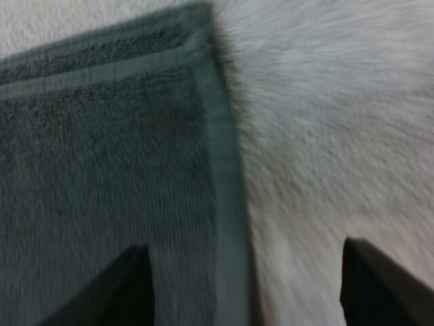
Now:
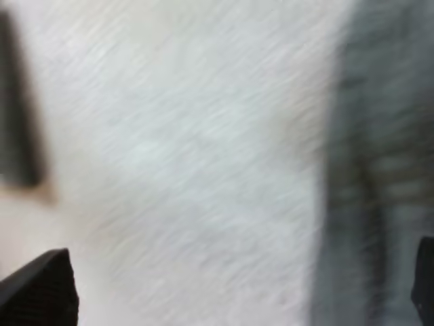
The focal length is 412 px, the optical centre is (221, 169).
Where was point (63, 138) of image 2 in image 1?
out of view
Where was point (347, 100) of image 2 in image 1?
[4, 155]
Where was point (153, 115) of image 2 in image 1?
out of view
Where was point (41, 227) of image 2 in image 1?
out of view
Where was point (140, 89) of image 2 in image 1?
out of view
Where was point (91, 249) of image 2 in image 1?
out of view
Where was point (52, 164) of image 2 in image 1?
out of view
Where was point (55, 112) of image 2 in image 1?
out of view
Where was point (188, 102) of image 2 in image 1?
out of view
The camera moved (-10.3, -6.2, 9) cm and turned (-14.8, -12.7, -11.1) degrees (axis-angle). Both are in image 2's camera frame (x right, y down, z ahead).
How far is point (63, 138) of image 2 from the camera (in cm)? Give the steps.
Match in image 1: out of view, so can't triangulate
Estimated depth ≈ 29.8 cm
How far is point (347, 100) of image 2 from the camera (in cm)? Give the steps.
Match in image 1: (4, 155)
Lens distortion: small
Without the rotation = (4, 155) rotated by (14.8, 12.7, 11.1) degrees = (118, 19)
Parallax in x = 118 − 347 = -229 px
Pixels from centre = 118 − 221 = -103 px
Depth = (focal length × move right − pixels from centre × move ahead) ÷ parallax = (412 × (-10.3) − (-103) × 9) ÷ (-229) = (-4243.6 − (-927)) ÷ (-229) = -3316.6 ÷ (-229) = 14.5 cm
